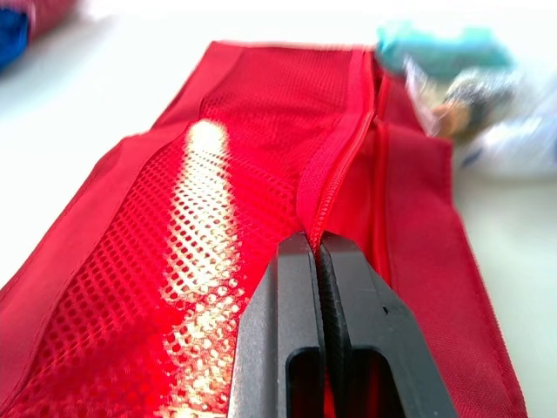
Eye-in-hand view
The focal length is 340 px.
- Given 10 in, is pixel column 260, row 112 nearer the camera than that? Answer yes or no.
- Yes
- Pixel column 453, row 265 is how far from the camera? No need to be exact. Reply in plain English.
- 5 in, roughly.
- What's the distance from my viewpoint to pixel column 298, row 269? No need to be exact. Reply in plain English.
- Roughly 3 in from the viewpoint.
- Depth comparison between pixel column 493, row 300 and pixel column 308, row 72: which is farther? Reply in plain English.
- pixel column 308, row 72
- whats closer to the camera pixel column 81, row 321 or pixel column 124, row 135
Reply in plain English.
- I'd say pixel column 81, row 321.
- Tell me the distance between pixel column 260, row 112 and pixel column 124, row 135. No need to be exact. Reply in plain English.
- That's roughly 3 in.
